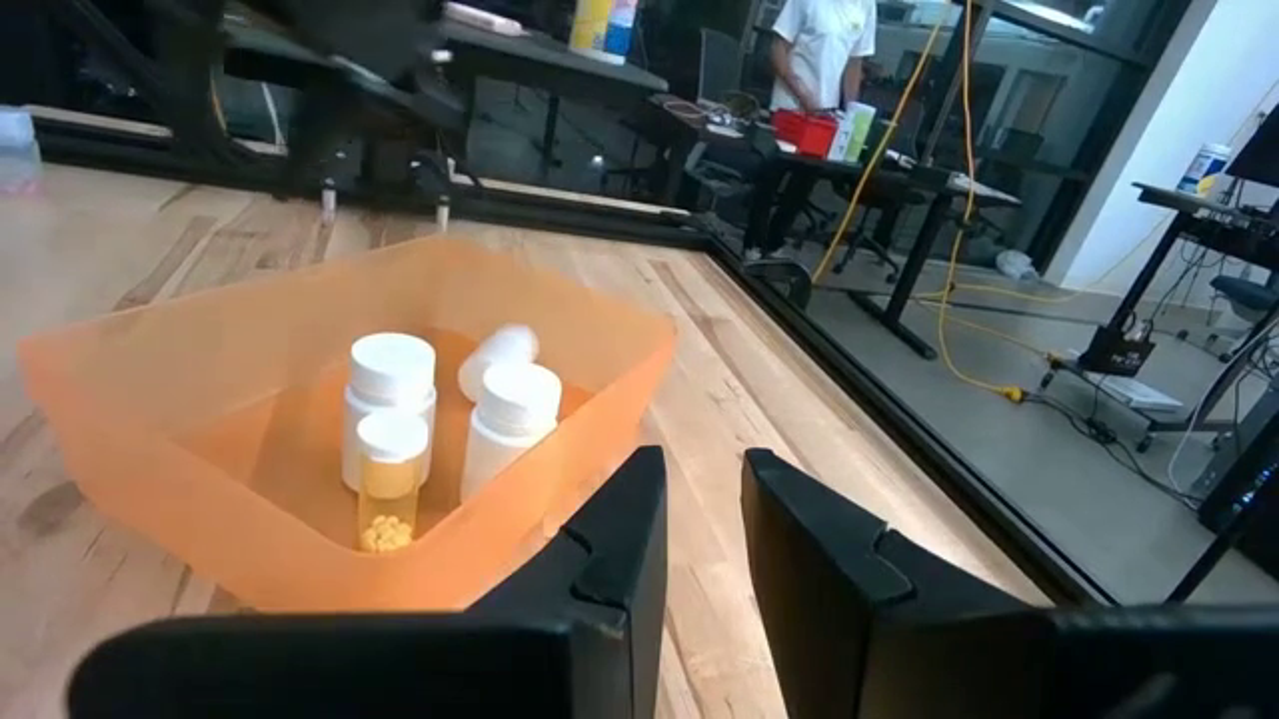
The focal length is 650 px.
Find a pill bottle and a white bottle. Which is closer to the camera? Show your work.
Pill bottle: at (392, 436), depth ≈ 24.8 cm
White bottle: at (516, 410), depth ≈ 27.4 cm
Compare the depths: 24.8 < 27.4
Answer: pill bottle
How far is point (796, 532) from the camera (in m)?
0.077
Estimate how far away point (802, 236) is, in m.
3.553
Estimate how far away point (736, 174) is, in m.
2.770
